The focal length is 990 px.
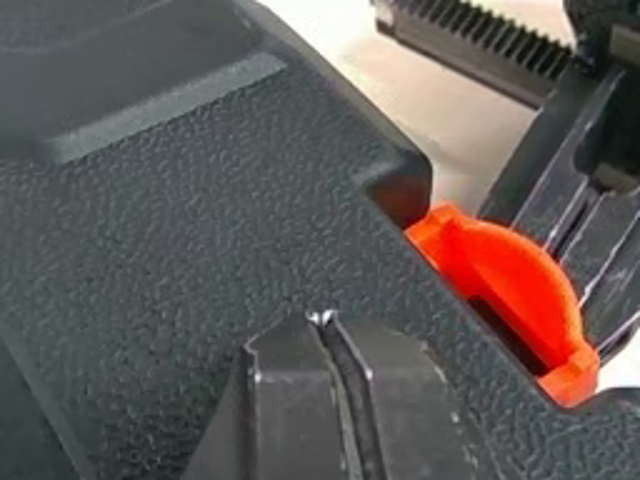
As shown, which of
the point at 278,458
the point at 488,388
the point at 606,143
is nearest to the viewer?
the point at 278,458

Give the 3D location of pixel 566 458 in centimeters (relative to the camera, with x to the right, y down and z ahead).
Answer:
(2.5, 2.2, 10.1)

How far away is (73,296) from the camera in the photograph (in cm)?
10.7

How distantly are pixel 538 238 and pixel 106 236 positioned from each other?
7.0cm

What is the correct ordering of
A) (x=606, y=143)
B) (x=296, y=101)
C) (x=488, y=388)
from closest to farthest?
(x=488, y=388)
(x=296, y=101)
(x=606, y=143)

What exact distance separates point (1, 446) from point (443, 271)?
54 mm

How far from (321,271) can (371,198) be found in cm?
1.3

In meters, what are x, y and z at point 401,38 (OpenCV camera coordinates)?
(0.016, -0.040, 0.200)

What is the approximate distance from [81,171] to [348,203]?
0.032 metres

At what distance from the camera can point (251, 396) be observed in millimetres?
76

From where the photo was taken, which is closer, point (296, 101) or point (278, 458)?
point (278, 458)

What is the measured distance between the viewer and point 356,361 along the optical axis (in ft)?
0.274

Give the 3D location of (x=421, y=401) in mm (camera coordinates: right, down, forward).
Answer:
(8, 12, 77)

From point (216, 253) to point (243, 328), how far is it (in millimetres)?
11

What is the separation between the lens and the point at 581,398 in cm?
11.1

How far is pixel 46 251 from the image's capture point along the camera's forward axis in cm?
11.0

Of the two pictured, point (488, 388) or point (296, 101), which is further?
point (296, 101)

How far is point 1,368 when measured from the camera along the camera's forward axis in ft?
0.330

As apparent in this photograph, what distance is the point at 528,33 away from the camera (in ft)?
0.626

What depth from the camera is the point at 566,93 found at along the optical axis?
6.46 inches

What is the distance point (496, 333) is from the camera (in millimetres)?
114

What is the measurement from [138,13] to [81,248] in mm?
42

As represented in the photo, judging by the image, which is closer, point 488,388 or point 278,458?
point 278,458
